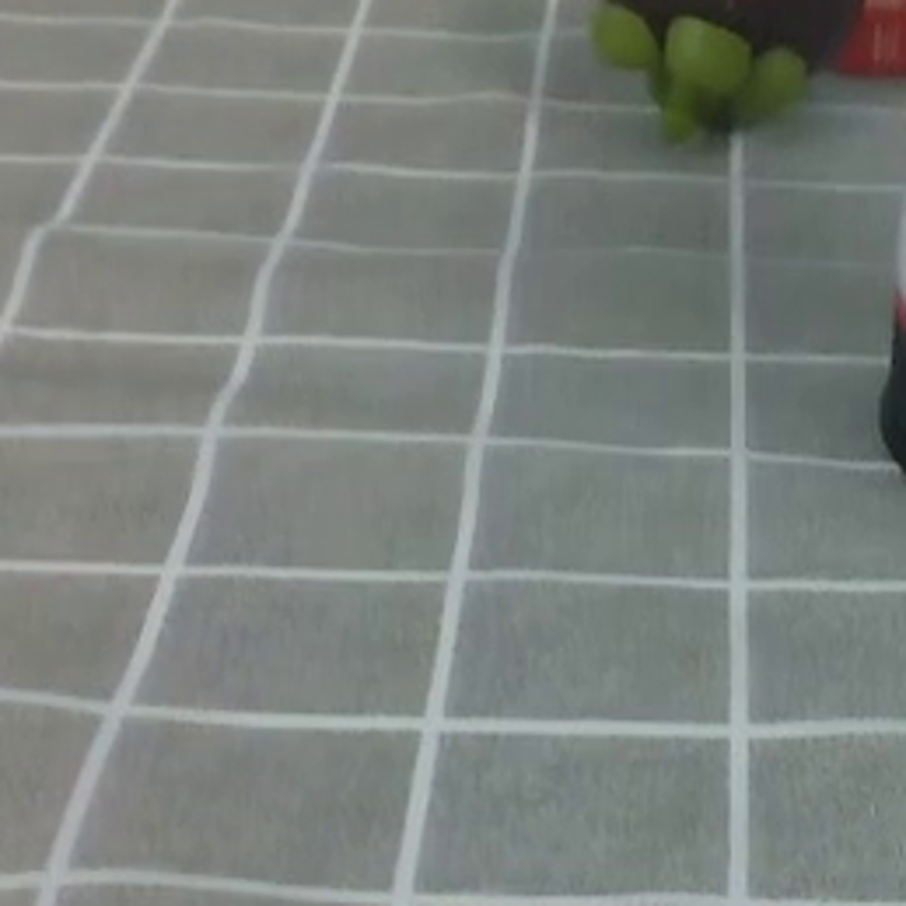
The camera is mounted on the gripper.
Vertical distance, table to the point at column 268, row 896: 0.0 cm
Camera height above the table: 21.8 cm
